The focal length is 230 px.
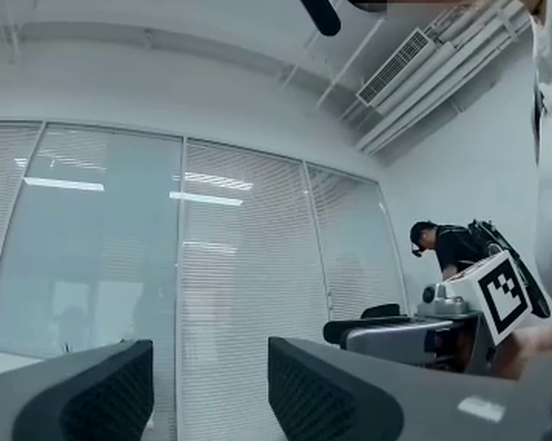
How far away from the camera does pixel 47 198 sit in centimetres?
97.7

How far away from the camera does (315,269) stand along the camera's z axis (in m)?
1.778

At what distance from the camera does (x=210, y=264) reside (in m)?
1.374

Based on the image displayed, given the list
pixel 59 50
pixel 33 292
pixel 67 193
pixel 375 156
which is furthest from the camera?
pixel 375 156

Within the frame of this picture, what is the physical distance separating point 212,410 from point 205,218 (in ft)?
3.876

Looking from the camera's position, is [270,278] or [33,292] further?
[270,278]

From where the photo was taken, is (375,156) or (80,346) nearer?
(80,346)

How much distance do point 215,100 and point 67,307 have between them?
6.537 feet

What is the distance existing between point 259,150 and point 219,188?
556mm

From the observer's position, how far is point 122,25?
154.9 cm

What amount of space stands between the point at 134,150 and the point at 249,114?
1.118 metres

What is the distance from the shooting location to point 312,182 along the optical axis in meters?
2.125

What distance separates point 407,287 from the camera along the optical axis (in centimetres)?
232.4

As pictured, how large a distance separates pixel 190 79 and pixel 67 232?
1745mm

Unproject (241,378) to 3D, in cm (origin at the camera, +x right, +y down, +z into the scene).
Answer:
(-16.5, 93.2, 120.4)

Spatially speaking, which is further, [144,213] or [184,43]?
[184,43]

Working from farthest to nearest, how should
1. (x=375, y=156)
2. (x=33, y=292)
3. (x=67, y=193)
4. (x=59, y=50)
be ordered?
(x=375, y=156) > (x=59, y=50) > (x=67, y=193) > (x=33, y=292)

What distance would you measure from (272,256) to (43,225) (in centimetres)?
148.8

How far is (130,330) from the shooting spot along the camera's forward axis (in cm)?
100.6

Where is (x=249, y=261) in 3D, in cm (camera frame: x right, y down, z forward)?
(-17.2, 27.1, 151.9)

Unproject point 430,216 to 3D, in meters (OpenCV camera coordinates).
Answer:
(1.665, -0.047, 2.394)

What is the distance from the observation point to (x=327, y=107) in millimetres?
2849

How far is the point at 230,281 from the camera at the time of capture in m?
1.400
